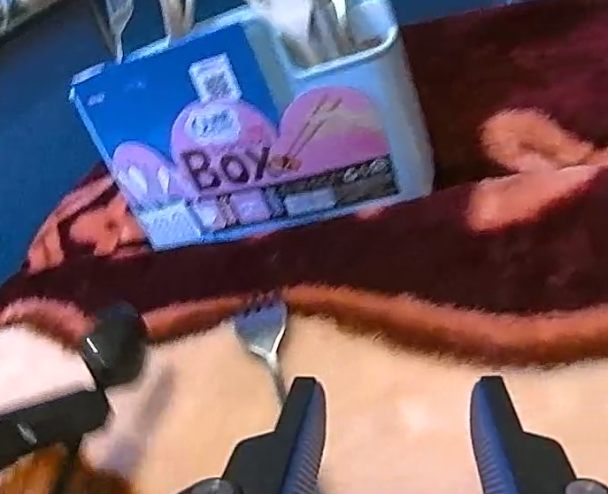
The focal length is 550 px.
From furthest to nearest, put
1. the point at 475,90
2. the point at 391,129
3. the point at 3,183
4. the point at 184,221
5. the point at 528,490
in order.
the point at 3,183
the point at 475,90
the point at 184,221
the point at 391,129
the point at 528,490

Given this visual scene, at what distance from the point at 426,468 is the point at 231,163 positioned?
0.614 ft

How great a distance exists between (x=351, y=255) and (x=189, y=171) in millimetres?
105

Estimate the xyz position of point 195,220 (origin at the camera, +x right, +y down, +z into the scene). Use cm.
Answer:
(-6.5, -1.5, 31.9)

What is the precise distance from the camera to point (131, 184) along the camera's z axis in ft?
1.045

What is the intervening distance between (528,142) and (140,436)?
0.850 feet

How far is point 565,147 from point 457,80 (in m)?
0.119

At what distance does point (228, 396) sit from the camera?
214 mm

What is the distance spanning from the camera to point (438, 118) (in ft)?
1.116

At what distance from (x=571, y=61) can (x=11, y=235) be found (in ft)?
2.275

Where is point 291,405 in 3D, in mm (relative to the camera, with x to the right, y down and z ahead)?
(-3, 32, 108)

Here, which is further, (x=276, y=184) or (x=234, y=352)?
(x=276, y=184)

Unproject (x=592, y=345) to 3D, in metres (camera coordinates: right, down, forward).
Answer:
(0.096, 0.034, 0.162)

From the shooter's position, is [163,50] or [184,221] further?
[184,221]

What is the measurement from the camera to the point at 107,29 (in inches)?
26.92

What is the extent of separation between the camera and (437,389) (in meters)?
0.176

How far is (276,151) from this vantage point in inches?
10.78

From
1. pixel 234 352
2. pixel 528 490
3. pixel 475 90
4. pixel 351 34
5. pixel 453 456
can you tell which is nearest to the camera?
pixel 528 490

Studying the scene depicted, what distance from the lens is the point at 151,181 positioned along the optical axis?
30.9 cm

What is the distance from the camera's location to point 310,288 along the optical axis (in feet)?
0.812

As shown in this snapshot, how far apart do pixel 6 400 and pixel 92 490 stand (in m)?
0.118

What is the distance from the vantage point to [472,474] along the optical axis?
0.146m

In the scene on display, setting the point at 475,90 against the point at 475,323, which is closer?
the point at 475,323
